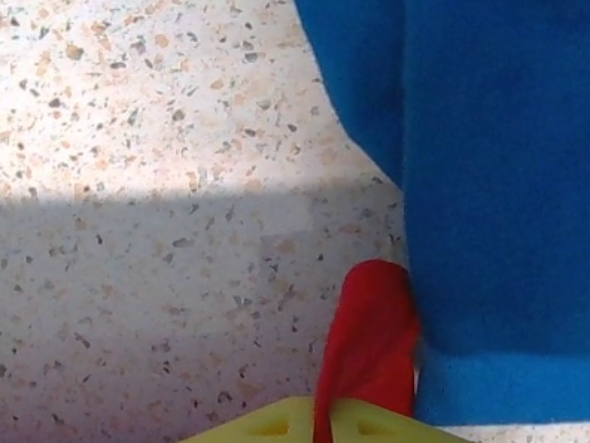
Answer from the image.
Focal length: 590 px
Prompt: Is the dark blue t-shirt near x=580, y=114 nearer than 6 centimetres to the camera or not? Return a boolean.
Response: false

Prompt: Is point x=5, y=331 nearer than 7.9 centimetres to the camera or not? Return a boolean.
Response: false

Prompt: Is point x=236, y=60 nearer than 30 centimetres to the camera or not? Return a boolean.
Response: true

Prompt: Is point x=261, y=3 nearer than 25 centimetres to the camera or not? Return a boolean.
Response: true

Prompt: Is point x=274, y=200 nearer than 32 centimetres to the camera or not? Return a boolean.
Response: true

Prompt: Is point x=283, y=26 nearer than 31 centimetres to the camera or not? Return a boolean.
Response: true

